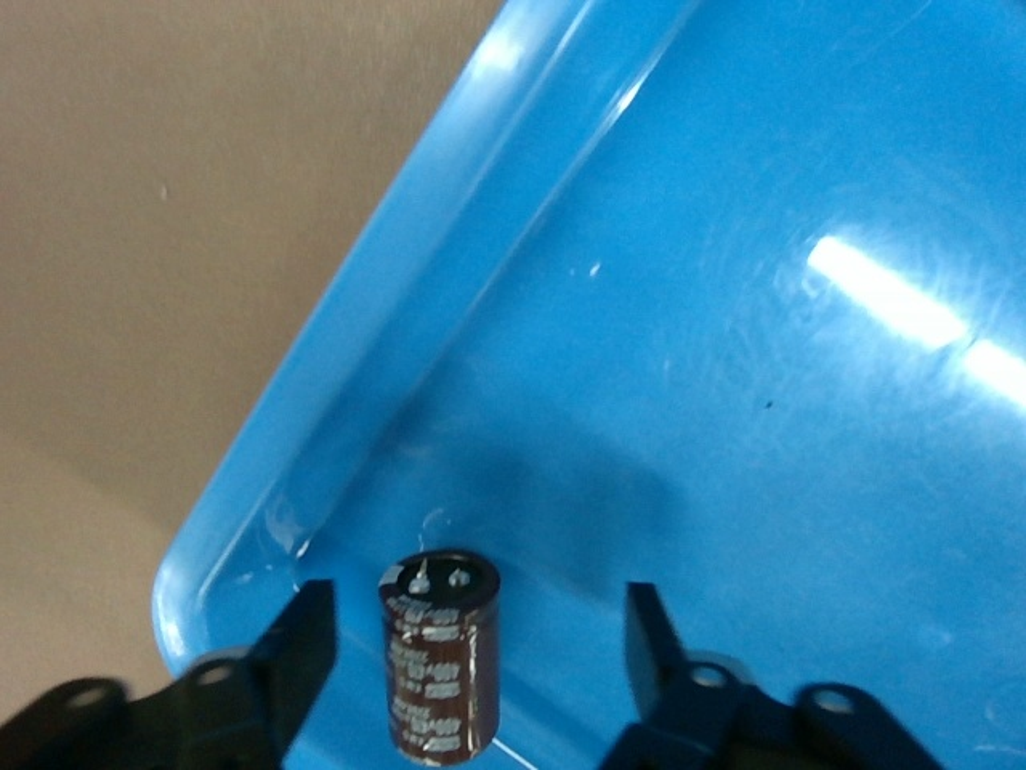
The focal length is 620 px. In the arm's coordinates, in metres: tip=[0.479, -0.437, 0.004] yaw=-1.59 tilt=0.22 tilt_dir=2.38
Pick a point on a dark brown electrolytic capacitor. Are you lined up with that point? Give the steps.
Dark brown electrolytic capacitor: pixel (438, 655)
Spot straight below the gripper: (479, 626)
Offset right in the image: about -0.002 m
Offset up in the image: about 0.013 m (measured in the arm's xy plane; from this camera angle, the point appears below the landing spot)
Image right, in the arm's axes = (cos(yaw), sin(yaw)) = (cos(-1.59), sin(-1.59)) = (-0.019, -1.000)
Image up, in the arm's axes = (-sin(yaw), cos(yaw)) = (1.000, -0.019)
Move = offset right * image right + offset up * image up = -0.002 * (-0.019, -1.000) + 0.013 * (1.000, -0.019) = (0.013, 0.002) m
Target = tip + move = (0.479, -0.437) + (0.013, 0.002) = (0.492, -0.435) m
Distance to move = sqrt(0.013^2 + 0.002^2) = 0.013 m
Lined up (within 0.02 m)? 0.013 < 0.02, so yes
